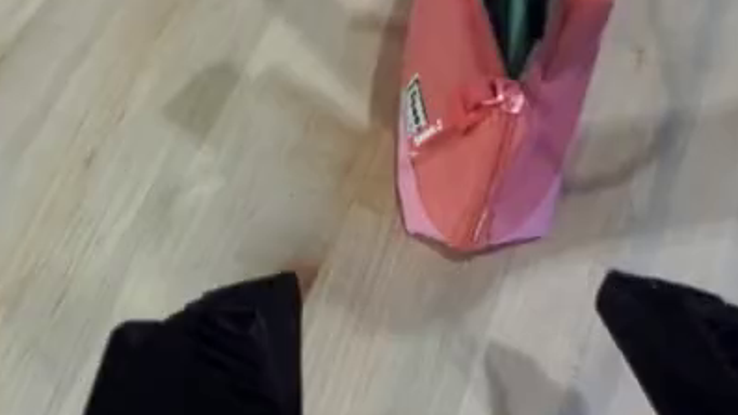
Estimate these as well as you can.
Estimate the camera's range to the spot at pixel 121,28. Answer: Approx. 406 mm.
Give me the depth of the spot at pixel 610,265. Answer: Approx. 373 mm.
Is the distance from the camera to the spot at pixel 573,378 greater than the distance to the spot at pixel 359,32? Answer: No.
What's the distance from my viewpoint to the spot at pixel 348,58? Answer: Approx. 409 mm.
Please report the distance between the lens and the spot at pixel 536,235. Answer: Approx. 365 mm.
